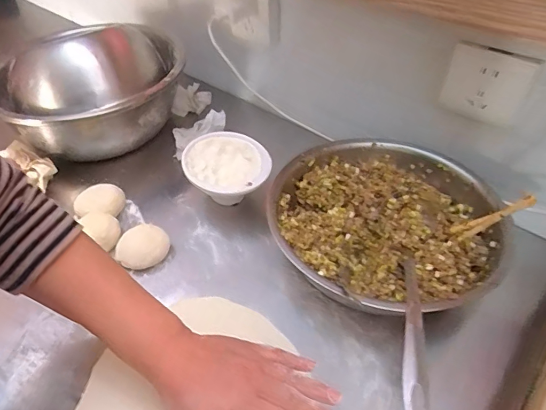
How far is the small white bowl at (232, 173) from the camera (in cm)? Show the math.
Edges: (180, 164), (272, 164)
Physical size ≈ 13.2 cm
Apparent size = 272 - 180 = 92 px
Focal length ≈ 420 px
Depth = focal length × physical size / apparent size = 420 × 13.2 / 92 = 60.3 cm
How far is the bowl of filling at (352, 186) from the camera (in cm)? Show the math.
Edges: (268, 228), (509, 228)
Physical size ≈ 28.4 cm
Apparent size = 509 - 268 = 241 px
Depth = focal length × physical size / apparent size = 420 × 28.4 / 241 = 49.5 cm
